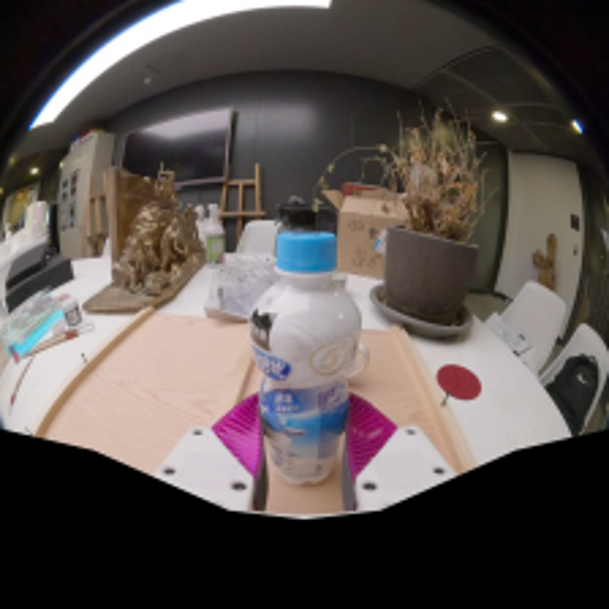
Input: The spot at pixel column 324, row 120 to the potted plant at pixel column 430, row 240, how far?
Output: Somewhere around 2480 millimetres.
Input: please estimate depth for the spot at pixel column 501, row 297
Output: The spot at pixel column 501, row 297 sits about 3108 millimetres away.
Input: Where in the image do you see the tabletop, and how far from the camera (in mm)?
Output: column 137, row 381, 271 millimetres
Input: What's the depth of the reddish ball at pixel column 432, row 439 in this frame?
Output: I don't see a reddish ball.
